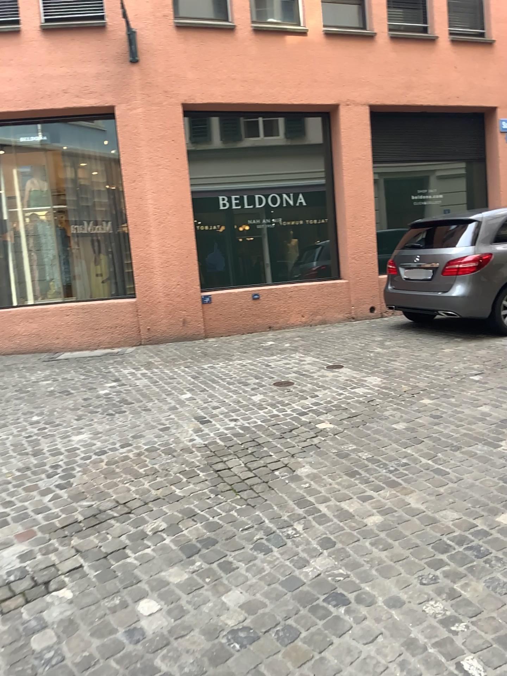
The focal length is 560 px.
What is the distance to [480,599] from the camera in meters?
2.18

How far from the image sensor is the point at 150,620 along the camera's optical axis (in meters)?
2.17

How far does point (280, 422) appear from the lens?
429 centimetres

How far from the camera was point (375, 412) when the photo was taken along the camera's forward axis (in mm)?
4332

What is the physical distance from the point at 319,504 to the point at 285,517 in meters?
0.22

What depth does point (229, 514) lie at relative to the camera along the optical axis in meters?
2.94

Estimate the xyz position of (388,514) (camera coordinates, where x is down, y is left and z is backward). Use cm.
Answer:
(93, -68, -283)

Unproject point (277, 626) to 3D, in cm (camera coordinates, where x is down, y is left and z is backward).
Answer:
(111, -9, -210)

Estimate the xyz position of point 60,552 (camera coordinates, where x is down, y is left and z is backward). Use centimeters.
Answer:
(106, 91, -268)

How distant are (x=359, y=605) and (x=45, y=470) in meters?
2.24

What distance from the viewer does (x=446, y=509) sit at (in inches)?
111

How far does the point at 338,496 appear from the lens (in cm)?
307

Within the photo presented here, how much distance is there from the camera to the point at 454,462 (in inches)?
131

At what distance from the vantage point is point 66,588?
2.40 m

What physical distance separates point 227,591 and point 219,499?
83 cm

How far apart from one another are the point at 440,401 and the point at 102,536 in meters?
2.77
